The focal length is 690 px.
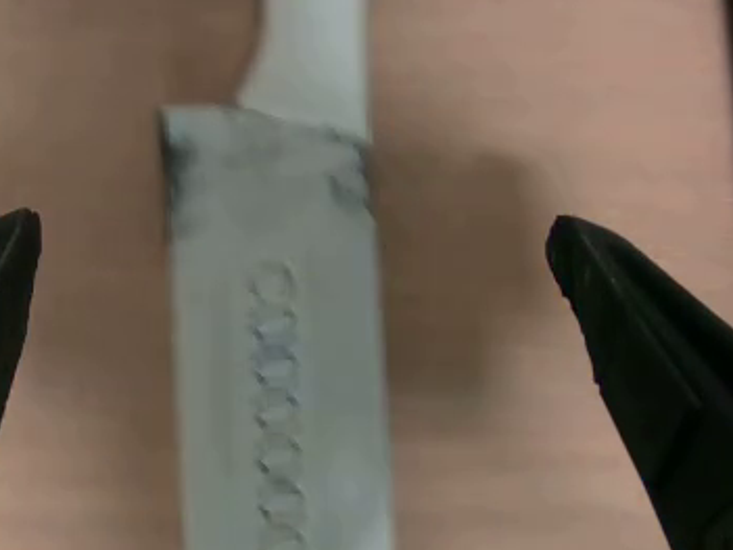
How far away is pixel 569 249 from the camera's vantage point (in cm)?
12.6

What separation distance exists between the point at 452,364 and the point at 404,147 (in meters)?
0.06

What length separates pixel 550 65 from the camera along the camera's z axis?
18.3 cm

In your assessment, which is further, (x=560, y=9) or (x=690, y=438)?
(x=560, y=9)

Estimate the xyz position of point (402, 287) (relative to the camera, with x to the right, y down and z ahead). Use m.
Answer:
(0.008, 0.003, 0.169)

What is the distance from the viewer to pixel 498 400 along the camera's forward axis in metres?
0.17

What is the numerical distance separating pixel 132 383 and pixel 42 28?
0.318ft

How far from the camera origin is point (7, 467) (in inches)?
6.04

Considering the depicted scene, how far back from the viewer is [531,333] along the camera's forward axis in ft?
0.57

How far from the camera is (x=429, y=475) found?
168 mm

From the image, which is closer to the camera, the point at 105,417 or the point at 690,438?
the point at 690,438

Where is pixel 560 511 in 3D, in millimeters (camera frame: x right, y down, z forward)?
(44, 55, 172)

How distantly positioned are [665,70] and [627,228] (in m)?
0.04

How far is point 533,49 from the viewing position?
183mm

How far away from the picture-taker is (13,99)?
6.45 inches

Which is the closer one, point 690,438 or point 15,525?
point 690,438

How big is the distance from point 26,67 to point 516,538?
17.0 centimetres

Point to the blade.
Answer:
(285, 421)
